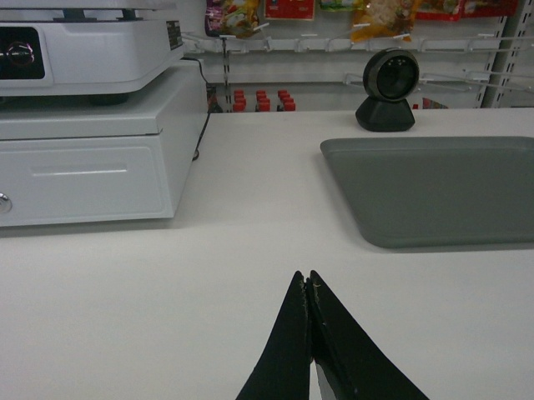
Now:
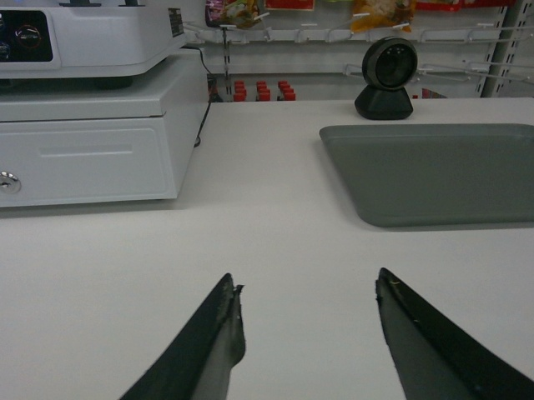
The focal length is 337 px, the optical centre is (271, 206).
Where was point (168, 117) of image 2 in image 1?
[164, 134]
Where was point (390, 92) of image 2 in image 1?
[391, 104]
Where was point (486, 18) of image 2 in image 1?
[485, 28]
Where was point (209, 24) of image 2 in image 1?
[209, 34]
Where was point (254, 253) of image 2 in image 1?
[254, 277]
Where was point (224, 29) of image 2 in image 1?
[224, 39]
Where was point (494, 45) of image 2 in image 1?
[494, 54]
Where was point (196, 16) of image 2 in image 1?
[196, 26]
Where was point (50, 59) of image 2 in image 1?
[42, 76]
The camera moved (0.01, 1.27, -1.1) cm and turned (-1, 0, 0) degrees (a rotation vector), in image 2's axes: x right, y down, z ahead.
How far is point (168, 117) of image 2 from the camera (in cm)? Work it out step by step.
In image 1: (164, 134)
Lens distortion: small
With the camera's turn undone = (164, 134) rotated by (1, 0, 0) degrees = (164, 128)
Disparity in y = 128 - 117 = 11 px
Pixels from centre = 128 - 206 = -78 px
Depth = (focal length * move down - pixels from centre * move ahead) / disparity = (337 * 1.27 - (-78) * (-1.1)) / 11 = (427.99 - 85.8) / 11 = 342.19 / 11 = 31.1 cm
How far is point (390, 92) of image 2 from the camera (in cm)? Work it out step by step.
In image 1: (391, 104)
Lens distortion: small
With the camera's turn undone = (391, 104) rotated by (1, 0, 0) degrees = (392, 98)
Disparity in y = 98 - 92 = 6 px, too small to triangulate
Estimated depth: about 60.2 cm
